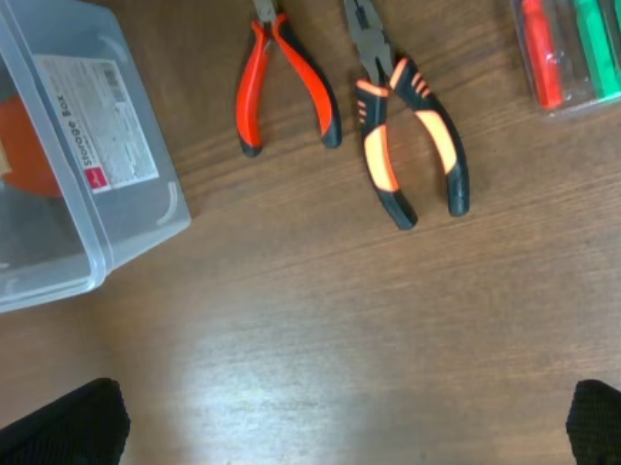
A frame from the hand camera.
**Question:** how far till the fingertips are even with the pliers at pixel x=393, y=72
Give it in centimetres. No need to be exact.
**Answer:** ~19 cm.

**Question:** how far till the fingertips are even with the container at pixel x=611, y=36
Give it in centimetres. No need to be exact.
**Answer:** ~16 cm.

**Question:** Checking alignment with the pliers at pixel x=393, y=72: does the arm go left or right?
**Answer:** Right.

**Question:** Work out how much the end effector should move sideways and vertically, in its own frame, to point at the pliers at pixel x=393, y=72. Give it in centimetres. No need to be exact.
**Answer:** 2 cm right / 5 cm up.

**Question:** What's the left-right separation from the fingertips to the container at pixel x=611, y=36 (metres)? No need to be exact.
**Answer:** 0.12 m right.

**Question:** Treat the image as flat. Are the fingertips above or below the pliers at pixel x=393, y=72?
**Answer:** Below.

